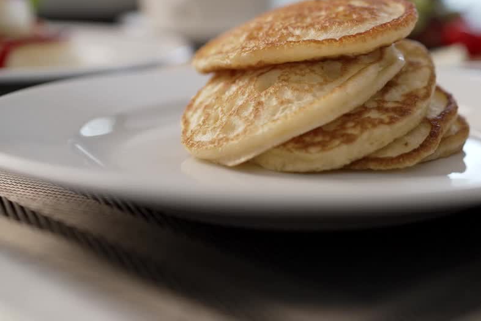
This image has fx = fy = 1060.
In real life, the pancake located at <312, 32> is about 0.09 m long.
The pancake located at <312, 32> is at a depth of 0.43 m.
